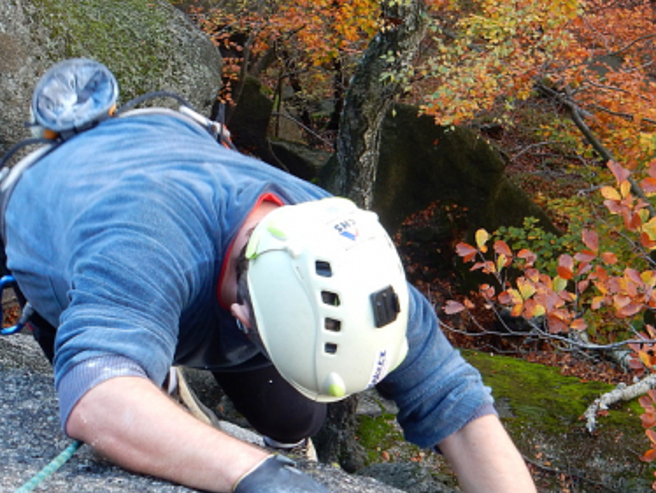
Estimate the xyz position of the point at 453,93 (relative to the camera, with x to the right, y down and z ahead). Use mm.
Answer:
(1183, -1437, 8299)

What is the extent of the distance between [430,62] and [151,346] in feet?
20.6

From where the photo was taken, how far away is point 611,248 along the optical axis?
9.04 m

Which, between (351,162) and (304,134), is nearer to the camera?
(351,162)

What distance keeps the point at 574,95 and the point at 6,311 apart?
741cm

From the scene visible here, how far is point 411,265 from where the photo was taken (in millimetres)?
11559

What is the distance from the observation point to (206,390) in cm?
672

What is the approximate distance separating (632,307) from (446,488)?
3021 millimetres

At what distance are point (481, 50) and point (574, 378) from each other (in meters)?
3.44

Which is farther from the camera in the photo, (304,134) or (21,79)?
(304,134)

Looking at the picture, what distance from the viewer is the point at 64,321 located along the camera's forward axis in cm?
229

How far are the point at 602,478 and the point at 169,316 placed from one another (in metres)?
5.45

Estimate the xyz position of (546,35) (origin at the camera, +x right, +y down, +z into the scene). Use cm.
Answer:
(203, -196, 816)

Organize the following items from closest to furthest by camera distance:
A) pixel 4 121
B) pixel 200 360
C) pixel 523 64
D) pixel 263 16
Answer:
pixel 200 360, pixel 4 121, pixel 523 64, pixel 263 16

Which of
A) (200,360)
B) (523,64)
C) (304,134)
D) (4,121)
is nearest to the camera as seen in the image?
(200,360)

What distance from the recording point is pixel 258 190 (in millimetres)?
2657

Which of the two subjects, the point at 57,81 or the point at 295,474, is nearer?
the point at 295,474

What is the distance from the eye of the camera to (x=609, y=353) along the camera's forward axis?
10.1 metres

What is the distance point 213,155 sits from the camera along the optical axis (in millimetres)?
2795

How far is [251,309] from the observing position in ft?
8.22

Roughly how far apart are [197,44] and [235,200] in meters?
4.41

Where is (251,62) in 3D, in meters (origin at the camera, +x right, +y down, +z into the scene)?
(-1.12, -2.71, 13.15)

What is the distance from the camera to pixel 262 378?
3.33 meters
